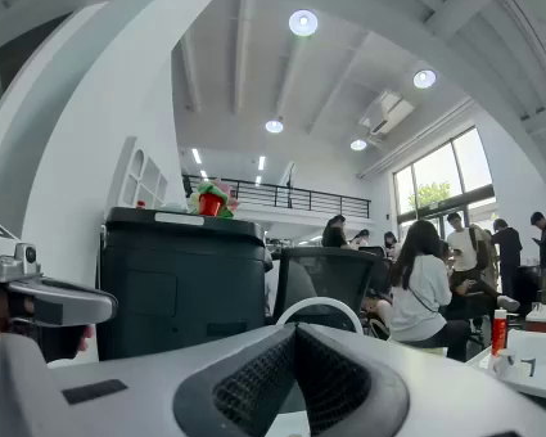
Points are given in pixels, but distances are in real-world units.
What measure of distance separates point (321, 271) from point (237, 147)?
599.0 centimetres

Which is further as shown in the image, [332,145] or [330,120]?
[332,145]

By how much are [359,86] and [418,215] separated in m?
4.048

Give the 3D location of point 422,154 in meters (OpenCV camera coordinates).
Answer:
(4.318, -1.968, 4.611)

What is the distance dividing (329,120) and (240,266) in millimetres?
6357

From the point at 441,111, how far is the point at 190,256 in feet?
19.443

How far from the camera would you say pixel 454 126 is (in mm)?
3364

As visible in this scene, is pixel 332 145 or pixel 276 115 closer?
pixel 276 115

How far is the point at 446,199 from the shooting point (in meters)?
3.836

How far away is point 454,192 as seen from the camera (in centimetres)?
365.4

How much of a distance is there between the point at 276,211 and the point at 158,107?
4.475m

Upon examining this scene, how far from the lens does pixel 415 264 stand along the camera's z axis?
95.4 cm

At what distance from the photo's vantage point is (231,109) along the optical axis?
5.831 metres

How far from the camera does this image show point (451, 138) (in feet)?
12.134

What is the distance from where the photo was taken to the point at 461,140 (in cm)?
345.9

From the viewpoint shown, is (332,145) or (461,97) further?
(332,145)

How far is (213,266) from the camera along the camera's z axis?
0.550 meters

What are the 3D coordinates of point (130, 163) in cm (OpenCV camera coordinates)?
(-126.7, -48.9, 153.3)

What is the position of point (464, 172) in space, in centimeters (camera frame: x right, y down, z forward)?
(462.5, -122.4, 337.5)

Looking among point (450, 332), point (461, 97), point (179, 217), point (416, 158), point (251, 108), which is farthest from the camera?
point (251, 108)

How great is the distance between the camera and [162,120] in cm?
243.6

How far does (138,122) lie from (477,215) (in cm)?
628.5

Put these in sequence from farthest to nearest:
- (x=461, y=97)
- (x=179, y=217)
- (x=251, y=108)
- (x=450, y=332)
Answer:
(x=251, y=108), (x=461, y=97), (x=450, y=332), (x=179, y=217)
